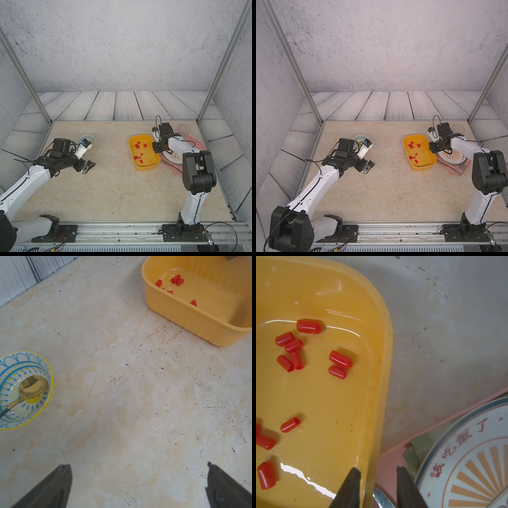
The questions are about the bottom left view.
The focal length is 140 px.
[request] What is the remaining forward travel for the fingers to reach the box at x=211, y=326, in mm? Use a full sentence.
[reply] Moving straight along its axis, the tool tip reaches the level of the box at x=211, y=326 after 222 millimetres.
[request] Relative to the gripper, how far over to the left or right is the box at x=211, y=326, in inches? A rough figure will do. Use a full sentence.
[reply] Relative to the jaws, the side-to-side position of the box at x=211, y=326 is 6 inches right.
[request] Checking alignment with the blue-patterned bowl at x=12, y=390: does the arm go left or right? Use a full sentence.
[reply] To center on the blue-patterned bowl at x=12, y=390, the arm must translate left.
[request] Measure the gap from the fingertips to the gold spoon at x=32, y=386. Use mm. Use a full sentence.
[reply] Measured from the fingertips, the gold spoon at x=32, y=386 is 241 millimetres away.
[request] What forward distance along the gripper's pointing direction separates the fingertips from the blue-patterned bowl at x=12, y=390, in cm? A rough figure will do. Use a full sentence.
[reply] Depth-wise, along the approach, the blue-patterned bowl at x=12, y=390 lies in front of the fingers by 17 centimetres.
